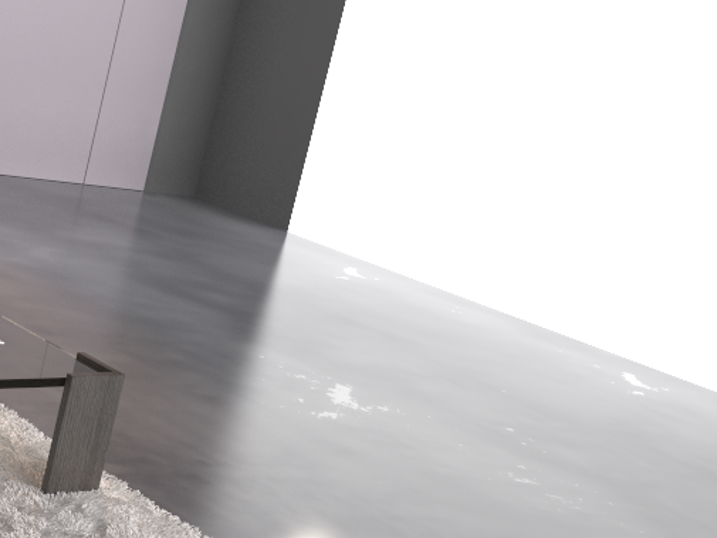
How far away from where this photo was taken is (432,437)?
3.97 metres

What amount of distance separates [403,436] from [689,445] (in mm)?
1446

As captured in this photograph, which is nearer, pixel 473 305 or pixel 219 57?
pixel 473 305

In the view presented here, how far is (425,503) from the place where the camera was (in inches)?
131

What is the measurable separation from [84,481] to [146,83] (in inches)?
207

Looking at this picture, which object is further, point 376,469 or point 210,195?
point 210,195

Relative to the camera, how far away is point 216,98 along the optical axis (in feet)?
26.9

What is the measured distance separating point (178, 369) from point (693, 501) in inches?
65.4

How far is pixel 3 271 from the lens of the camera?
15.3ft

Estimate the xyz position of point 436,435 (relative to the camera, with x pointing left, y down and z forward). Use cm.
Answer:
(-24, 52, 402)

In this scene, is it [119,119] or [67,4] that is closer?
[67,4]

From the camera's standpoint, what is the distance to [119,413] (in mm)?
3354

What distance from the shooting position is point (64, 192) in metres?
7.02

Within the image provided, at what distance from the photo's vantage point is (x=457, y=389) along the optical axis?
4.73m

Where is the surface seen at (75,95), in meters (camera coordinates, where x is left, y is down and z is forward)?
(1.66, -1.02, 7.28)

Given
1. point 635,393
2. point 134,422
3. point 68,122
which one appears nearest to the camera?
point 134,422

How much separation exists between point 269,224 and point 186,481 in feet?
16.3

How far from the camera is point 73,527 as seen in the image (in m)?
2.51

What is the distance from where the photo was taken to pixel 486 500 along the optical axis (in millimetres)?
3493

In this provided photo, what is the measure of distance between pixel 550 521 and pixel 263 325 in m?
1.77

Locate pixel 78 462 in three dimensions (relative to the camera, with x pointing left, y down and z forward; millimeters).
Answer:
(604, 419, 2678)

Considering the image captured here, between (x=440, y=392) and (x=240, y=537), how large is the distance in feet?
6.42

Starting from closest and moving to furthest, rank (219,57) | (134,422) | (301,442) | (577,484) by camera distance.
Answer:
(134,422) → (301,442) → (577,484) → (219,57)
